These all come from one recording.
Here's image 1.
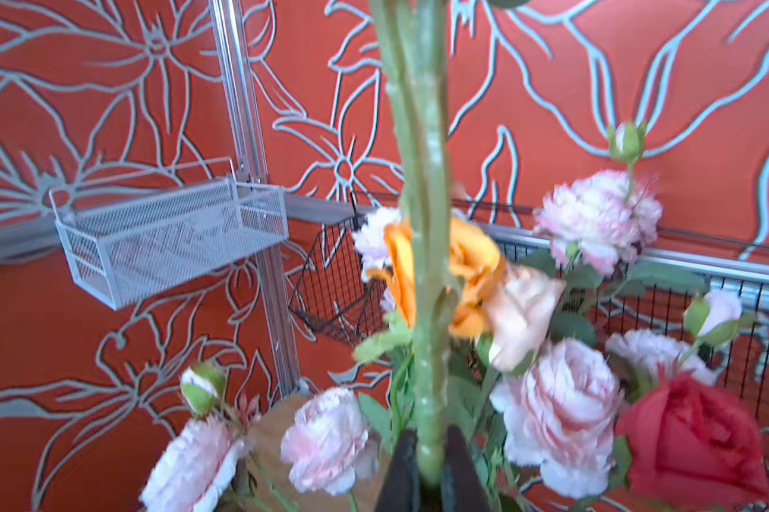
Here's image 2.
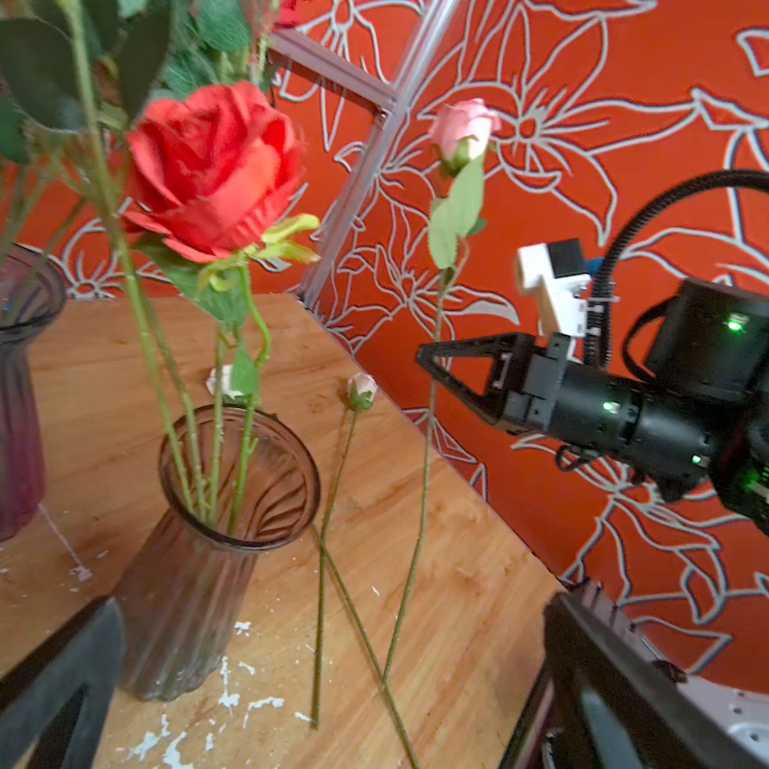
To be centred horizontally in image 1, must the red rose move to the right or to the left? left
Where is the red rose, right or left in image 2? left
